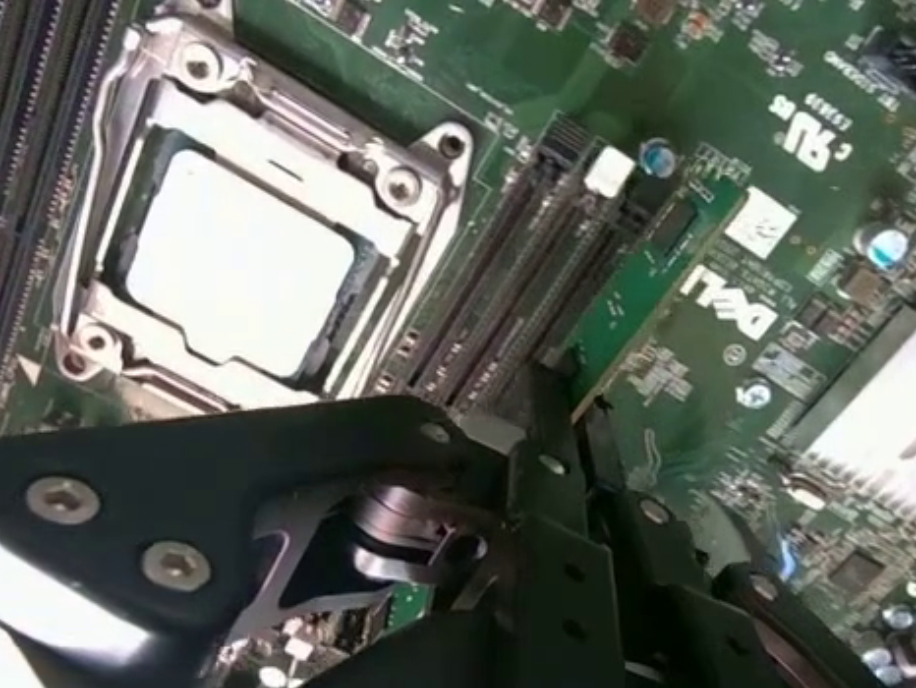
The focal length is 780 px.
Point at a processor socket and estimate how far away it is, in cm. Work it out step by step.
Location: (256, 250)
Edges: (87, 179), (412, 313)
Apparent size = sqrt((412 - 87)^2 + (313 - 179)^2) = 352 px
Actual size: about 7.7 cm
Depth = focal length * actual size / apparent size = 780 * 7.7 / 352 = 17.1 cm
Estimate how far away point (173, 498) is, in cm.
8.2
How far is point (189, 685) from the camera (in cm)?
7.4
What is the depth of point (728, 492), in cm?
20.9
